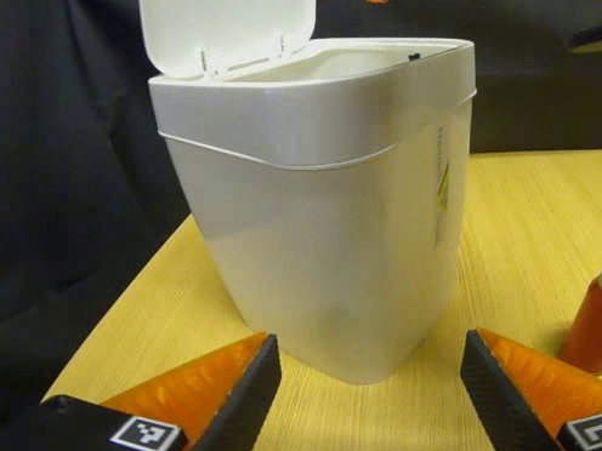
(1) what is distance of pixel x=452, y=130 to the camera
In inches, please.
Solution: Approx. 9.7 in.
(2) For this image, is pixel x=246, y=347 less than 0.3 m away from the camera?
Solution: Yes.
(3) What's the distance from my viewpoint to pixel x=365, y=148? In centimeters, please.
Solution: Approx. 18.1 cm.
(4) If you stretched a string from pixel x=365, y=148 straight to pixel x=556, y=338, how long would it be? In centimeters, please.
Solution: Approx. 30.1 cm.
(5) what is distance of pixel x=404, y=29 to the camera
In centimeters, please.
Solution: Approx. 50.6 cm.
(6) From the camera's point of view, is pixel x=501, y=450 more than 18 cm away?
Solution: No.
